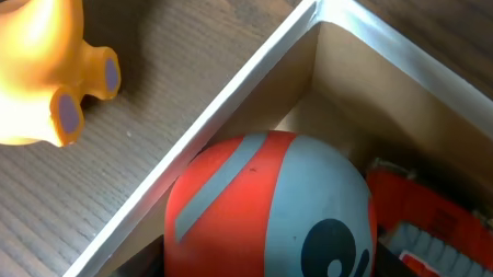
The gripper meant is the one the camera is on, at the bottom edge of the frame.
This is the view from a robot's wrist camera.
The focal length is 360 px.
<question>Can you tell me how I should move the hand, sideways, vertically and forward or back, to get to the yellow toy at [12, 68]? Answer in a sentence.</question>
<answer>From the current fingertip position, the yellow toy at [12, 68] is reached by moving 0.096 m left, 0.039 m up and 0.058 m forward.</answer>
